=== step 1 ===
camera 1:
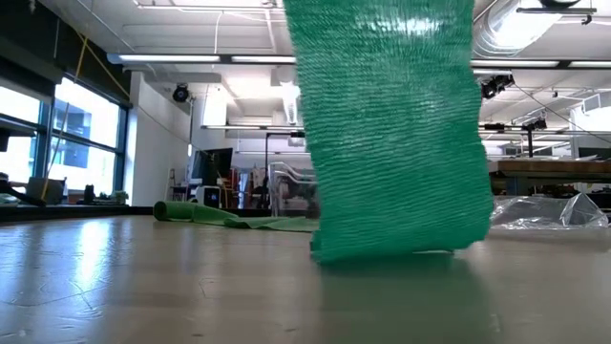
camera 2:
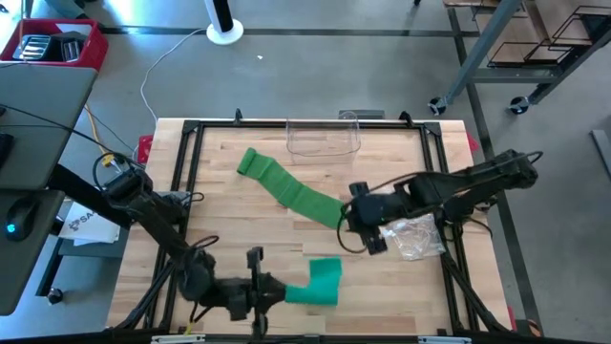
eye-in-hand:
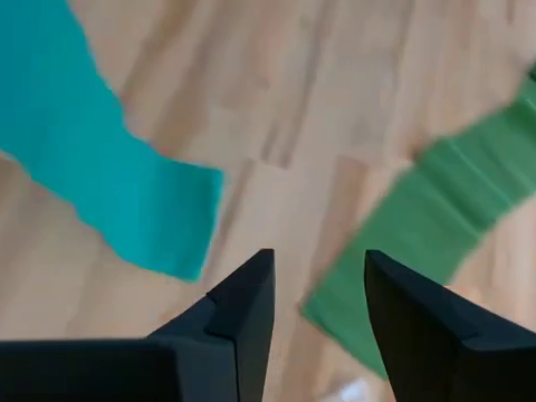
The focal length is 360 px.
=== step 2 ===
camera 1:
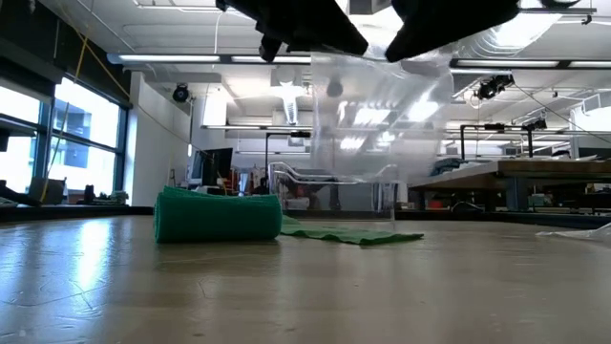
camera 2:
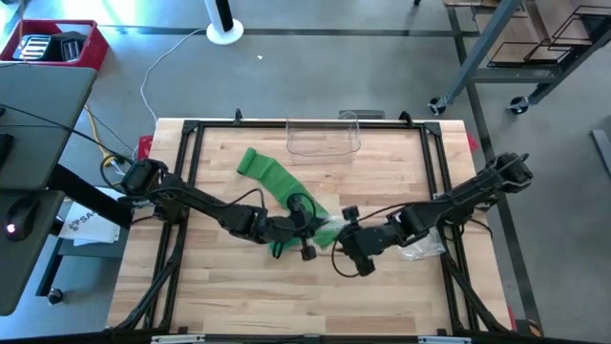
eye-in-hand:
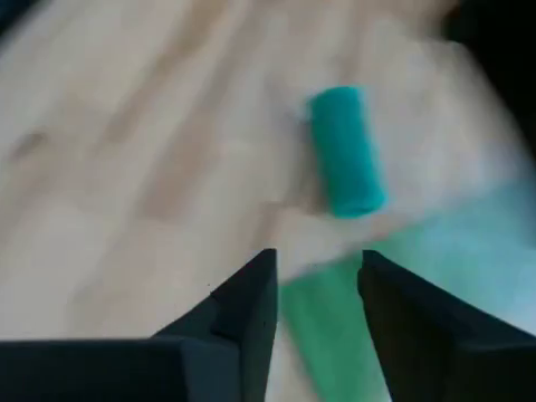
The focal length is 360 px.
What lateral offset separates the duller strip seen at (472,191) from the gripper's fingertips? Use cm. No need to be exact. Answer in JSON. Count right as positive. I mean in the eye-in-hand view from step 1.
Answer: {"right_cm": 18}
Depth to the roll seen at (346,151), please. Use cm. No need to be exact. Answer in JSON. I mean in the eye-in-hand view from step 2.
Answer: {"result_cm": 28}
